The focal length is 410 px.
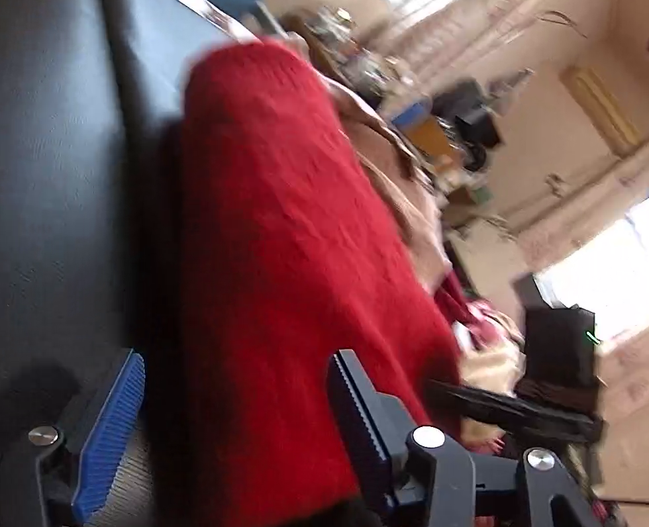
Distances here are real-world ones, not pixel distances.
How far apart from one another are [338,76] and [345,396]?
4.862 ft

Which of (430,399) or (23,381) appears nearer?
(23,381)

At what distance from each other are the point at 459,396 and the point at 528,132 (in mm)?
3376

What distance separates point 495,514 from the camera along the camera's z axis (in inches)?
2.93

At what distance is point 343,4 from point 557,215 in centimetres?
238.5

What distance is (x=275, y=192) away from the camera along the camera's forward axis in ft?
0.580

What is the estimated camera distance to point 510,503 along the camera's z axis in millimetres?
73

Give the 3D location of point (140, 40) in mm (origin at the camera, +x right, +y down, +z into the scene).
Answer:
(-151, -195, 287)

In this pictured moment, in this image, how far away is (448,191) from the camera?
2.744 meters

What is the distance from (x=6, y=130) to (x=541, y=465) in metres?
0.229

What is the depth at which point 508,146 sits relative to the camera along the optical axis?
10.034ft

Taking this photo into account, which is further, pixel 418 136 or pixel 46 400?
pixel 418 136

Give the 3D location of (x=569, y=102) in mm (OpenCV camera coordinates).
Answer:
(2156, -1280, 2807)

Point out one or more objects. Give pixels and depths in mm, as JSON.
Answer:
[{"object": "red knit sweater", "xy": [283, 249], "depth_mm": 164}]

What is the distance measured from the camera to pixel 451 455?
3.04 inches

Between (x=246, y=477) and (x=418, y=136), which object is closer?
(x=246, y=477)

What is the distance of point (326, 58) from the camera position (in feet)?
4.634

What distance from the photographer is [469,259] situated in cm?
308.9
